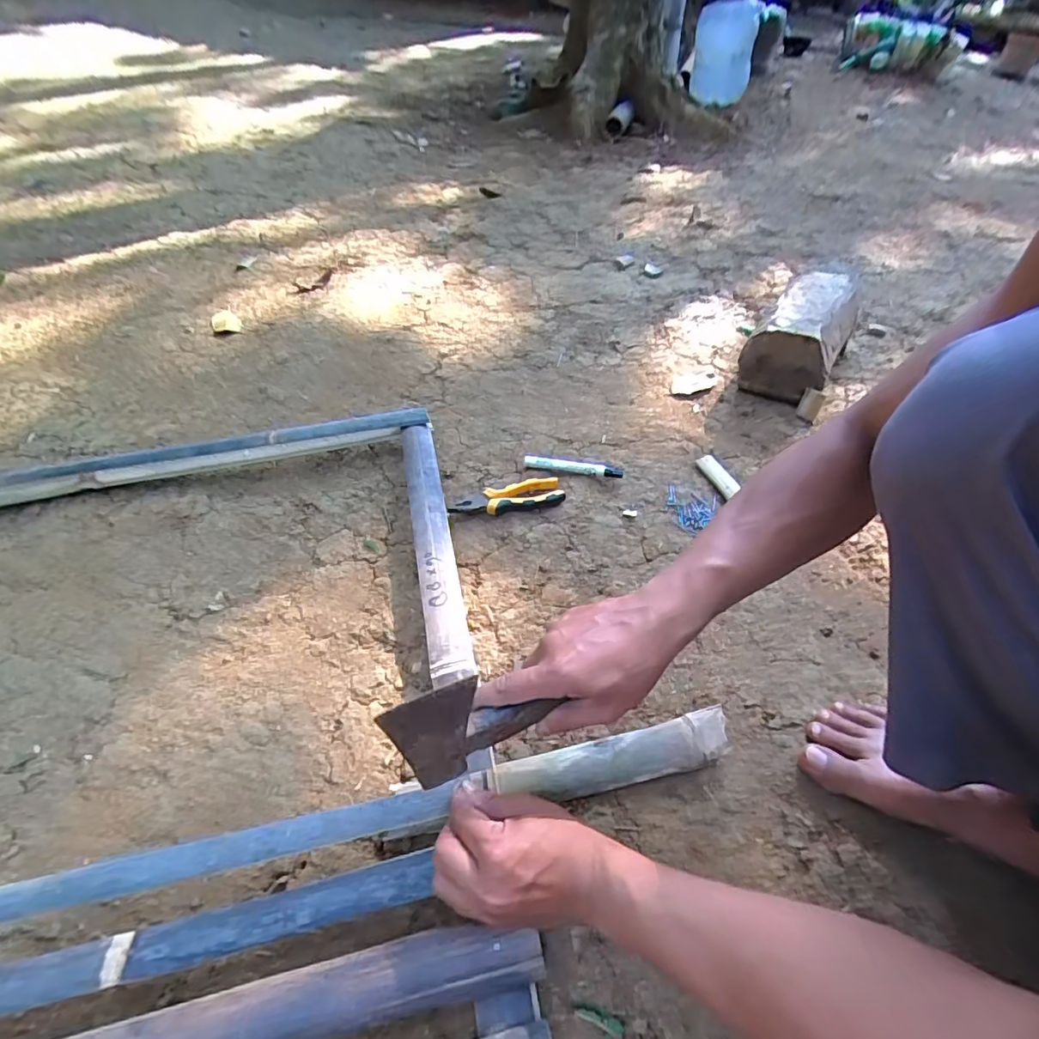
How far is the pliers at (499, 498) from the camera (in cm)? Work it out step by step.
Edge pixels: (447, 510), (565, 492)
Real size across the view ≈ 16.1 cm
Size in the image = √((565 − 447)² + (510 − 492)²) = 119 px
Focal length ≈ 520 px
Depth = focal length × real size / size in the image = 520 × 16.1 / 119 = 70.4 cm
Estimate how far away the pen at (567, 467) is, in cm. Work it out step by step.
Edge pixels: (523, 463), (623, 473)
Real size across the view ≈ 14.4 cm
Size in the image = √((623 − 523)² + (473 − 463)²) = 100 px
Depth = focal length × real size / size in the image = 520 × 14.4 / 100 = 74.9 cm
